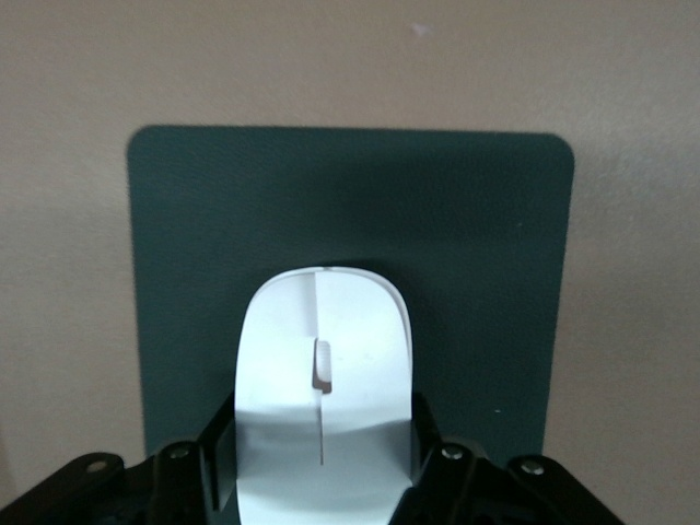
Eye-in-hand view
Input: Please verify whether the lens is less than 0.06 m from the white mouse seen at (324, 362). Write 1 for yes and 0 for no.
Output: 0
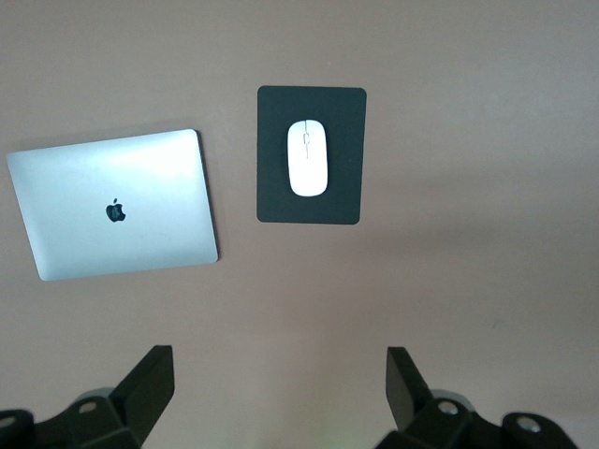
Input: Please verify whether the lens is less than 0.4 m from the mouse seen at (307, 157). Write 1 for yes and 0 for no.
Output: 0
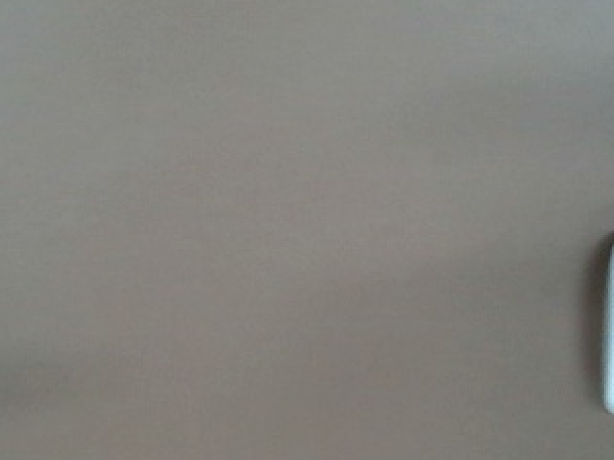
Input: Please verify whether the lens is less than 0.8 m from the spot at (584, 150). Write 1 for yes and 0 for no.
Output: 1
